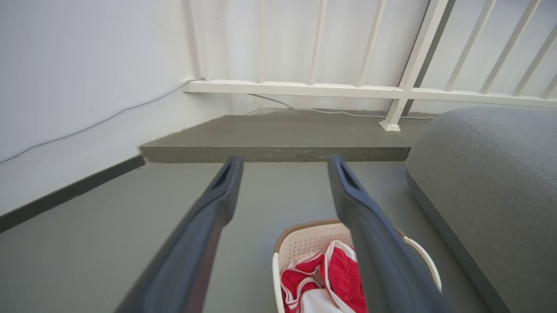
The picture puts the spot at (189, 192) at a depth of 669mm.
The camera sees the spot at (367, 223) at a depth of 65mm.
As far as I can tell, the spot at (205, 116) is 875mm from the camera.
